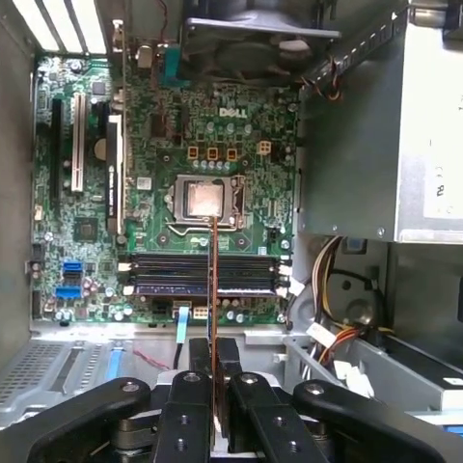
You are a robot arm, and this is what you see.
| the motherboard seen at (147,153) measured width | 25 cm. |
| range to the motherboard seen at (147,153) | 36 cm. |
